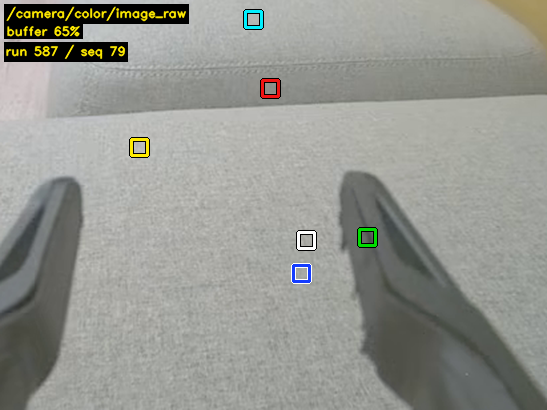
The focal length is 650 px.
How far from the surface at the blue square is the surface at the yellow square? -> Looks like 0.160m.
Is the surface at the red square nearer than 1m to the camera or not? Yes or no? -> Yes.
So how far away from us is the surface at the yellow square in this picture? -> 0.424m or so.
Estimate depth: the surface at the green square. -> The depth is 0.088m.
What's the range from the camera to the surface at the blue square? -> The surface at the blue square sits about 0.322m away.
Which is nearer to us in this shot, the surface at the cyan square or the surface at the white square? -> The surface at the white square is nearer.
